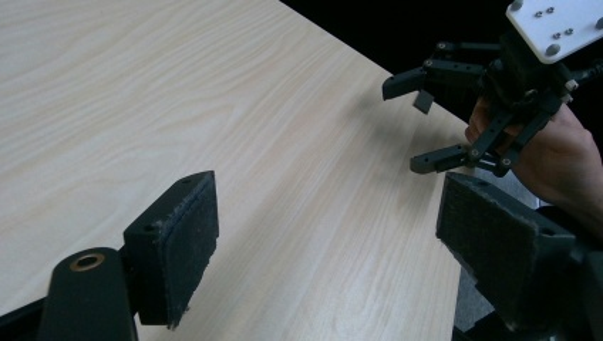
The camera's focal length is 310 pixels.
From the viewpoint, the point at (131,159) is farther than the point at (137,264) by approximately 14.4 centimeters.
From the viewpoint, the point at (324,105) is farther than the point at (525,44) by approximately 9.3 centimeters.
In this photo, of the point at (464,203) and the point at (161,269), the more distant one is the point at (464,203).
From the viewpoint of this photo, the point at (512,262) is 6.9 centimeters away.
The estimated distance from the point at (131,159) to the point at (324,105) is 18.8 centimeters.
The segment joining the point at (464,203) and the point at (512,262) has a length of 2.0 centimeters.
